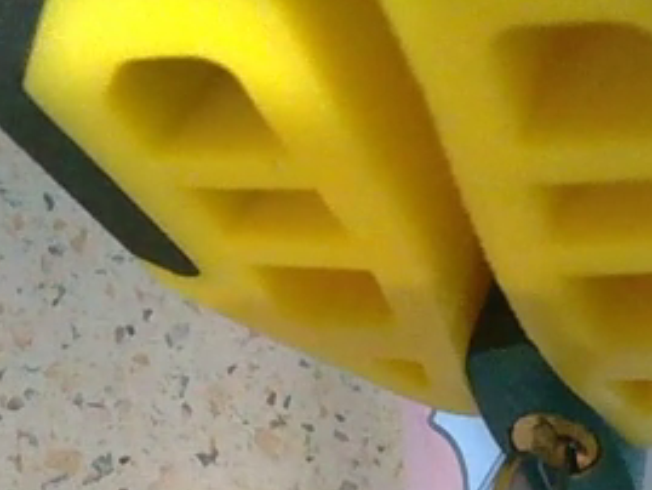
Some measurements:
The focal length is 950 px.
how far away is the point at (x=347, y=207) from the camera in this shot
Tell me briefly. Roughly 62 millimetres from the viewpoint.
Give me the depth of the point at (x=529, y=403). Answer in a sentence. That's 83 millimetres.
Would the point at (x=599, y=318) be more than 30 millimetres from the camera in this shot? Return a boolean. True
